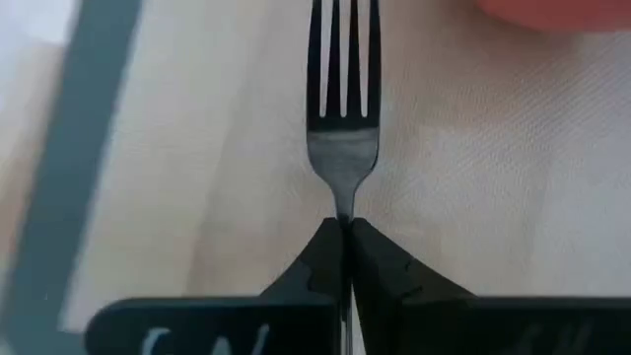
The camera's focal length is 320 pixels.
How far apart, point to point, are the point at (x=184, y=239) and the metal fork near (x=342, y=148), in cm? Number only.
7.0
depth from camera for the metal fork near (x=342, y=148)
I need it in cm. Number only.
10.3
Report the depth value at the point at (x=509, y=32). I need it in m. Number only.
0.131
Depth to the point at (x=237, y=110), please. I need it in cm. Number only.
12.5
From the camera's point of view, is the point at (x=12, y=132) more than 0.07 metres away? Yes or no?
Yes
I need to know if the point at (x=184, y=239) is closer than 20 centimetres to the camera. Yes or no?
Yes
